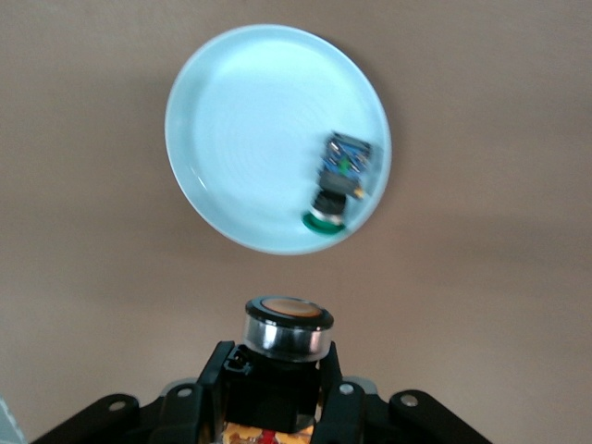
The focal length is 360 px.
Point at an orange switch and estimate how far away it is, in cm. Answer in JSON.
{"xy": [287, 331], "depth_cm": 12.6}
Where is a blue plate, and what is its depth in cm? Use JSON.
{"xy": [250, 139], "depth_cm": 30.3}
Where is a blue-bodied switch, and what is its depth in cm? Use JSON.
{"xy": [340, 176], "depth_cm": 27.4}
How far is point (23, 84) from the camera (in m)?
0.327
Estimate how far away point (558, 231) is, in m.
0.290
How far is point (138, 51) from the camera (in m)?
0.293
